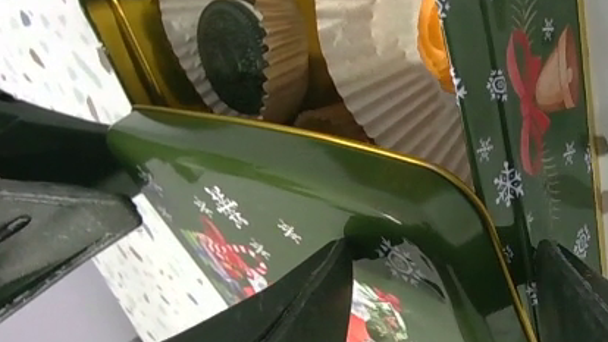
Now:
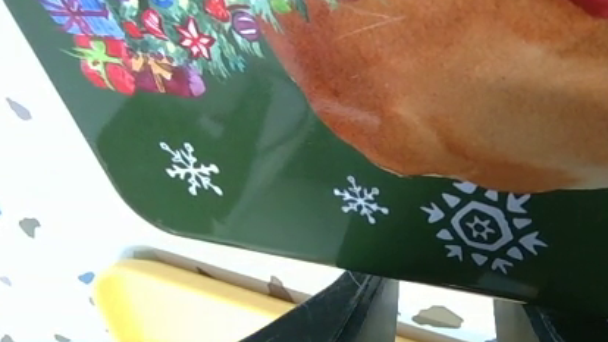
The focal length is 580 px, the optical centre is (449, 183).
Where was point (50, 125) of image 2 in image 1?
hidden
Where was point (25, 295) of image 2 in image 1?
[210, 293]
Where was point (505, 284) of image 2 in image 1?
on the gripper
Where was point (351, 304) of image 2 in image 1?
on the gripper
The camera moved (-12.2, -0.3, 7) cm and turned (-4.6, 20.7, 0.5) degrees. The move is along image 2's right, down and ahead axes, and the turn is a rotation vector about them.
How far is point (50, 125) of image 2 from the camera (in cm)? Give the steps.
Match in image 1: hidden, so can't triangulate
Estimated depth ≈ 21.3 cm
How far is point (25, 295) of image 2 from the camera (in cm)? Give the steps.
Match in image 1: (210, 293)
Lens distortion: too large to triangulate
Estimated depth ≈ 31.0 cm
